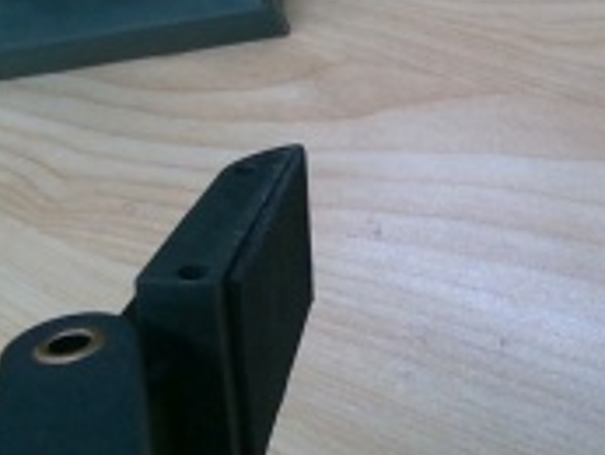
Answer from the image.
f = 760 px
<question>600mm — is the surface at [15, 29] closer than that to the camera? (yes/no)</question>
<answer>yes</answer>
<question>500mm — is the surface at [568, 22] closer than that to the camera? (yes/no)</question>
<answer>yes</answer>
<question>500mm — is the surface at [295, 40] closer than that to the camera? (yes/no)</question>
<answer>yes</answer>
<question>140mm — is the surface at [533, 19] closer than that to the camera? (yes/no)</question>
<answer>no</answer>
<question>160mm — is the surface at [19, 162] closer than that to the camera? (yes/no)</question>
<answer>no</answer>
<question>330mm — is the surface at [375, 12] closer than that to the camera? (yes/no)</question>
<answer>yes</answer>
